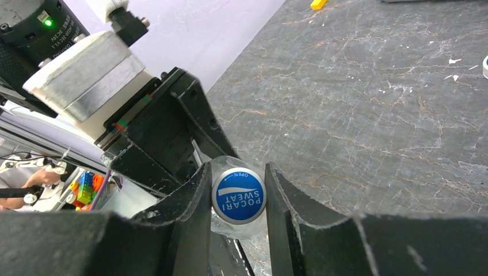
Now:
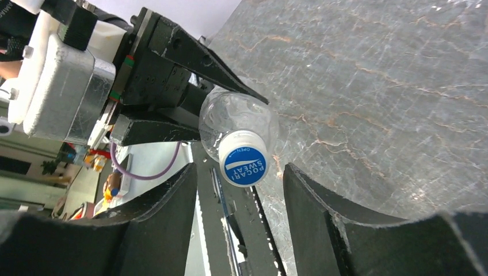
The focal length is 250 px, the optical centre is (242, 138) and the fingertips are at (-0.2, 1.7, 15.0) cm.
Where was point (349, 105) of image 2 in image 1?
[327, 167]
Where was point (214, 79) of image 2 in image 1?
[217, 144]
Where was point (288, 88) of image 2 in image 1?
[268, 154]
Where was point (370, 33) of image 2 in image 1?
[335, 108]
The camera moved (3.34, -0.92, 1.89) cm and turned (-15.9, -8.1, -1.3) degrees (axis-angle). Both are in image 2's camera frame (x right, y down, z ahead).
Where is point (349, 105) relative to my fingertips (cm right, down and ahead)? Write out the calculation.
In image 1: (327, 167)
Lens distortion: small
Corrected for the turn = (327, 167) rotated by (15.9, 8.1, 1.3) degrees = (370, 99)
Parallax in x = 370 - 349 = 21 px
Pixels from centre = 370 - 242 = 128 px
Depth = (focal length · move right - pixels from centre · move ahead) / parallax = (250 · 3.34 - 128 · 1.89) / 21 = (835 - 241.92) / 21 = 593.08 / 21 = 28.2 cm
Right of the camera = (x - centre x) · depth / focal length = (349 - 242) · 28.2 / 250 = 12.1 cm
Down from the camera = (y - centre y) · depth / focal length = (105 - 138) · 28.2 / 250 = -3.7 cm
From the fingertips = (right, down, depth) - fingertips = (12.1, -3.7, 28.2) - (-0.2, 1.7, 15.0) = (12.3, -5.4, 13.2) cm
If I closed now, would that point be between the fingertips? no
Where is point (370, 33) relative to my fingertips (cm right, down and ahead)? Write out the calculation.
In image 1: (335, 108)
Lens distortion: small
Corrected for the turn = (335, 108) rotated by (15.9, 8.1, 1.3) degrees = (389, 31)
Parallax in x = 389 - 370 = 19 px
Pixels from centre = 389 - 242 = 147 px
Depth = (focal length · move right - pixels from centre · move ahead) / parallax = (250 · 3.34 - 147 · 1.89) / 19 = (835 - 277.83) / 19 = 557.17 / 19 = 29.3 cm
Right of the camera ≈ 15.1 cm
Down from the camera ≈ -12.5 cm
From the fingertips = (right, down, depth) - fingertips = (15.1, -12.5, 29.3) - (-0.2, 1.7, 15.0) = (15.3, -14.2, 14.3) cm
If I closed now, would that point be between the fingertips? no
